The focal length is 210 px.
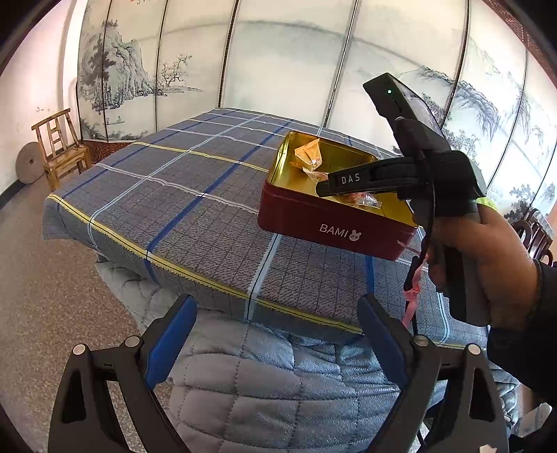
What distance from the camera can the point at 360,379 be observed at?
0.168m

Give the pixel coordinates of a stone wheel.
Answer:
(30, 166)

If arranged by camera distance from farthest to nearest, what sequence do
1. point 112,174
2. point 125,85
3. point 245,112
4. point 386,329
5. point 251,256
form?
point 125,85
point 245,112
point 112,174
point 251,256
point 386,329

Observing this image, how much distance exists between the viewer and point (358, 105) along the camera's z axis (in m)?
0.734

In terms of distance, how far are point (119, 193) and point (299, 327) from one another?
276mm

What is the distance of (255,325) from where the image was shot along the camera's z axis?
19.4 centimetres

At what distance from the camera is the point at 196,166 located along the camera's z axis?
0.309 metres

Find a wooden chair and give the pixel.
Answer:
[61, 153]

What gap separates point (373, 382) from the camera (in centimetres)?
16.3

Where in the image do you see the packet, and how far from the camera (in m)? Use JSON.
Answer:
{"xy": [359, 199], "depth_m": 0.237}

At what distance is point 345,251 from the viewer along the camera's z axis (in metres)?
0.227

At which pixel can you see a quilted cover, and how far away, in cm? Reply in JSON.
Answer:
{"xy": [265, 366], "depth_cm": 15.8}

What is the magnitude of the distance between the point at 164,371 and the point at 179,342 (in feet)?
0.063

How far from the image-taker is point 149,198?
0.232 meters

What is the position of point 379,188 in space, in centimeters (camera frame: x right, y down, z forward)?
(7.5, -3.6, 14.2)

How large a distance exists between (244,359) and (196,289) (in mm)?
76

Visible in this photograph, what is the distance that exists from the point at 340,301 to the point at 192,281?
0.432 feet

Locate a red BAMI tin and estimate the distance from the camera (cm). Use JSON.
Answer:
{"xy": [334, 230], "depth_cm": 21.3}

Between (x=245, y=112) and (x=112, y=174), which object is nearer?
(x=112, y=174)

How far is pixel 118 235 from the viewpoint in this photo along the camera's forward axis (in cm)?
18.0

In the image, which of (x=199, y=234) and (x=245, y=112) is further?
(x=245, y=112)

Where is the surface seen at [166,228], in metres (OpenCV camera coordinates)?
(-0.114, -0.009, 0.201)
